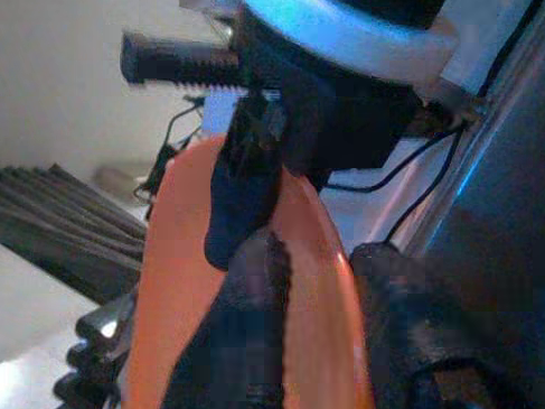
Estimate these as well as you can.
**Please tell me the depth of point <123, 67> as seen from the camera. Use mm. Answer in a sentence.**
Relative to the camera, point <123, 67> sits at a depth of 131 millimeters.

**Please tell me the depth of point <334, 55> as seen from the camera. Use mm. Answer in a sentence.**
Relative to the camera, point <334, 55> sits at a depth of 105 millimeters.

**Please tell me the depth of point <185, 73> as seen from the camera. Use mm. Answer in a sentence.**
Relative to the camera, point <185, 73> sits at a depth of 134 millimeters.

